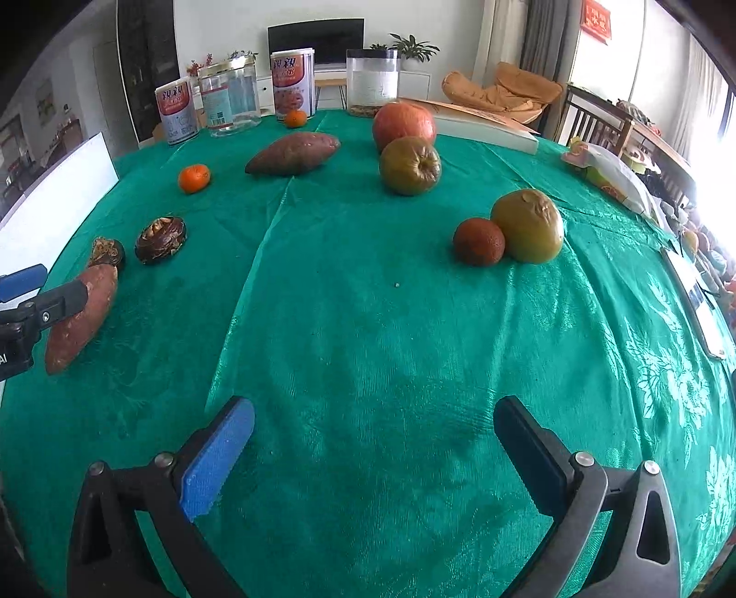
Estimate the camera's range to the white book at pixel (488, 124).
Roughly 30.0 centimetres.

From where this photo was taken, how far away is the spot at pixel (305, 368)?
Roughly 12.4 centimetres.

Measure how far the small dark red fruit at pixel (479, 241) and the white book at pixel (488, 124) are from each other.
Roughly 28.5 centimetres.

Say which is nearer to the lens: the small dark red fruit at pixel (479, 241) or the spot at pixel (511, 454).
The spot at pixel (511, 454).

Is the brownish-green pear at pixel (529, 225) nearer the camera than the spot at pixel (526, 402), or is it the reverse?
The spot at pixel (526, 402).

